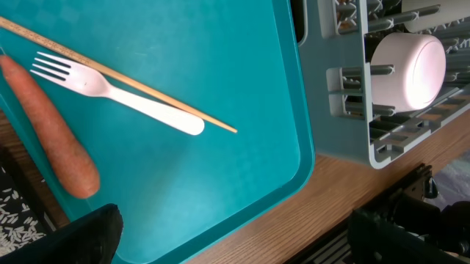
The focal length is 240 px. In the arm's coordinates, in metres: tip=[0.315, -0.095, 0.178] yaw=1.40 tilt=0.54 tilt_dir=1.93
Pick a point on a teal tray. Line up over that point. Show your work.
Teal tray: pixel (208, 50)
Spot straight below the gripper: (155, 134)
Gap right in the image ≈ 0.060 m
Gap up in the image ≈ 0.091 m
Image right, in the arm's axes = (cos(yaw), sin(yaw)) = (cos(1.40), sin(1.40)) = (0.170, 0.985)
Image up, in the arm's axes = (-sin(yaw), cos(yaw)) = (-0.985, 0.170)
Move = gap right × image right + gap up × image up = 0.060 × (0.170, 0.985) + 0.091 × (-0.985, 0.170) = (-0.079, 0.075) m
New position = tip + move = (0.315, -0.095) + (-0.079, 0.075) = (0.236, -0.020) m
Length of the move = √((-0.079)² + 0.075²) = 0.109 m
Lined up before moving (within 0.02 m)? 0.109 ≥ 0.02, so no
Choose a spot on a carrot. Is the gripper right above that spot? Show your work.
Carrot: pixel (74, 168)
Spot straight below the gripper: (155, 134)
Gap right in the image ≈ -0.073 m
Gap up in the image ≈ -0.020 m
Image right, in the arm's axes = (cos(yaw), sin(yaw)) = (cos(1.40), sin(1.40)) = (0.170, 0.985)
Image up, in the arm's axes = (-sin(yaw), cos(yaw)) = (-0.985, 0.170)
Move = gap right × image right + gap up × image up = -0.073 × (0.170, 0.985) + (-0.020) × (-0.985, 0.170) = (0.007, -0.075) m
New position = tip + move = (0.315, -0.095) + (0.007, -0.075) = (0.322, -0.170) m
Length of the move = √(0.007² + (-0.075)²) = 0.075 m
Lined up (within 0.02 m)? 0.075 ≥ 0.02, so no
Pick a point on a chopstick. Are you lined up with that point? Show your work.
Chopstick: pixel (12, 26)
Spot straight below the gripper: (155, 134)
Gap right in the image ≈ -0.105 m
Gap up in the image ≈ 0.095 m
Image right, in the arm's axes = (cos(yaw), sin(yaw)) = (cos(1.40), sin(1.40)) = (0.170, 0.985)
Image up, in the arm's axes = (-sin(yaw), cos(yaw)) = (-0.985, 0.170)
Move = gap right × image right + gap up × image up = -0.105 × (0.170, 0.985) + 0.095 × (-0.985, 0.170) = (-0.111, -0.087) m
New position = tip + move = (0.315, -0.095) + (-0.111, -0.087) = (0.204, -0.182) m
Length of the move = √((-0.111)² + (-0.087)²) = 0.141 m
Lined up (within 0.02 m)? 0.141 ≥ 0.02, so no
